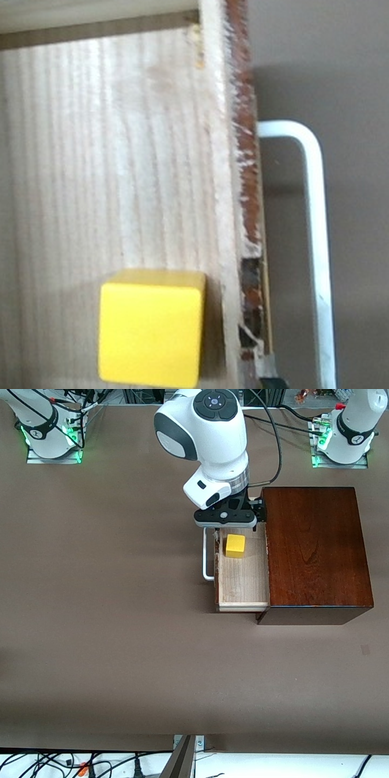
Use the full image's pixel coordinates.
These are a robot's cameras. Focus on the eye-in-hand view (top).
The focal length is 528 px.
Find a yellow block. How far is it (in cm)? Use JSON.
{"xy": [151, 327], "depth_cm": 25.5}
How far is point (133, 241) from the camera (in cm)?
30.6
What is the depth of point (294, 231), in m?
0.40
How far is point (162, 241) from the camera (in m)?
0.30
